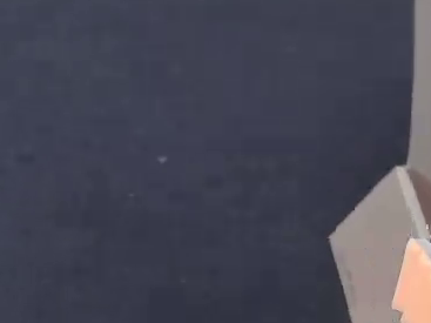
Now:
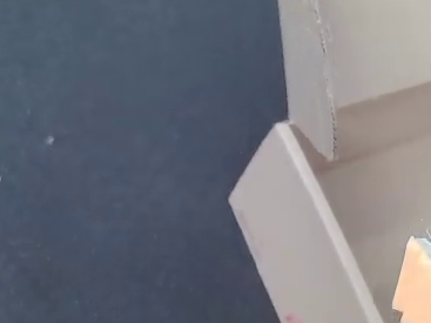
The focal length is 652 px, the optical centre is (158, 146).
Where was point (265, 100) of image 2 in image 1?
[371, 144]
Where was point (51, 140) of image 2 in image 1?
[160, 158]
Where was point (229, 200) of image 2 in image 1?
[329, 238]
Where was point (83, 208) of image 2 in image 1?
[186, 229]
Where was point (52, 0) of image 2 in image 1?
[170, 19]
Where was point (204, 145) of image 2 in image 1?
[310, 181]
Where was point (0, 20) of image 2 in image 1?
[117, 31]
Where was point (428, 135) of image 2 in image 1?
out of view
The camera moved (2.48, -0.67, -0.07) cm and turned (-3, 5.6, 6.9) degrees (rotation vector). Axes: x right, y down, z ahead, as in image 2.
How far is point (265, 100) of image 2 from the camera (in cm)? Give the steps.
In image 1: (371, 144)
Lens distortion: too large to triangulate
Estimated depth: about 38.8 cm
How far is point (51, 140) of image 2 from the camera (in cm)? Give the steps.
In image 1: (160, 158)
Lens distortion: small
With the camera's turn undone = (160, 158) rotated by (3, -5.6, -6.9) degrees = (96, 127)
Disparity in x = 96 - 51 = 45 px
Pixels from centre = 96 - 158 = -62 px
Depth = (focal length * move right - pixels from centre * move ahead) / disparity = (652 * 2.48 - (-62) * (-0.07)) / 45 = (1616.96 - 4.34) / 45 = 1612.62 / 45 = 35.8 cm
